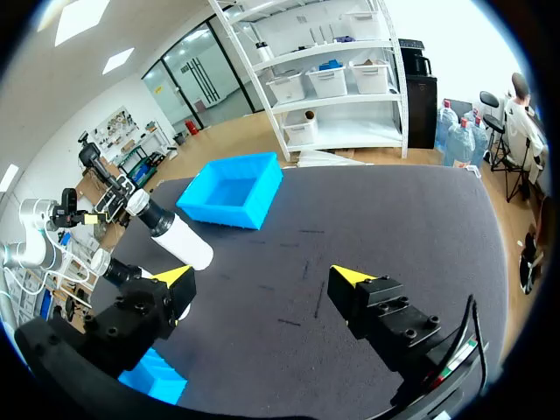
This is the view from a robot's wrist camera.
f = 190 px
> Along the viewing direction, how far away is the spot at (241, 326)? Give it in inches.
9.7 in
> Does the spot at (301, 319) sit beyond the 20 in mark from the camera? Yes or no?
No
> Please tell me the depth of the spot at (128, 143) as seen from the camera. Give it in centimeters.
324.8 cm
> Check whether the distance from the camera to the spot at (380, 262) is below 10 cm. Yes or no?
No
